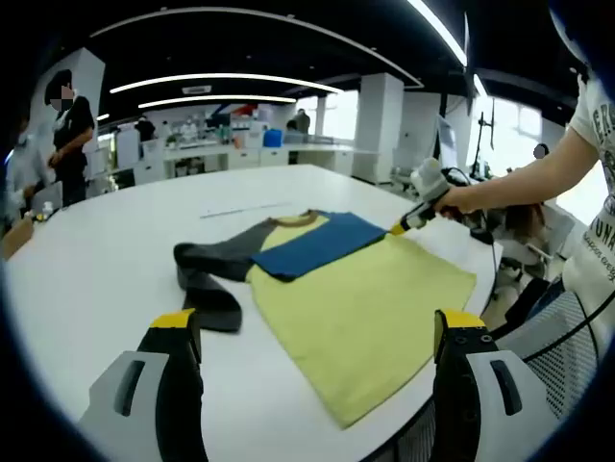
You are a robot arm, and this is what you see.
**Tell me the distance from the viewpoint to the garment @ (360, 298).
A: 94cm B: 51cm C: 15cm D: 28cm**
D: 28cm

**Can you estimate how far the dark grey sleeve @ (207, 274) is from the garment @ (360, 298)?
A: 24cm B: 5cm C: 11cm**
A: 24cm

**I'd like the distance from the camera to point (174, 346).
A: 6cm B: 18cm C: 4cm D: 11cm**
A: 6cm

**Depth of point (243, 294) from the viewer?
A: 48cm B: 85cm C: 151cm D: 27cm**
D: 27cm

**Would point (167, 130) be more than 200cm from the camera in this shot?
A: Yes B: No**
A: Yes

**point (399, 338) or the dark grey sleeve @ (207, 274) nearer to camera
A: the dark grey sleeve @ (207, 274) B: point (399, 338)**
B: point (399, 338)

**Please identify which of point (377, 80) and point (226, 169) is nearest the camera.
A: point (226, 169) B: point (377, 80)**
A: point (226, 169)

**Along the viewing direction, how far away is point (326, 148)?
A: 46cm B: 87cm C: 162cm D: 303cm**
D: 303cm

